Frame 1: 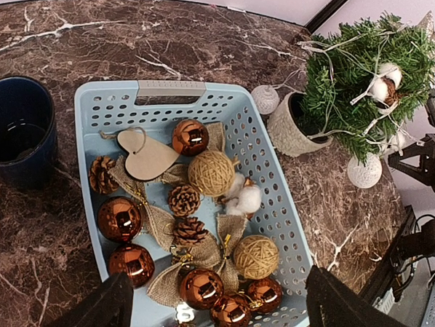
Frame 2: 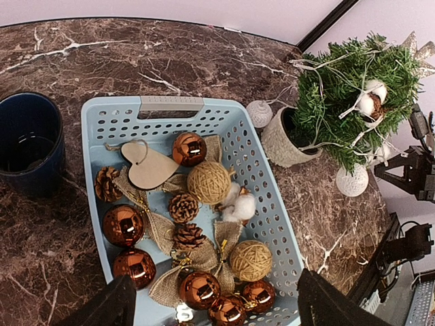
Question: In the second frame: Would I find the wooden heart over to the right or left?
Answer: Left.

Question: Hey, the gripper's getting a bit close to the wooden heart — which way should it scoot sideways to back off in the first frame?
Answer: Right.

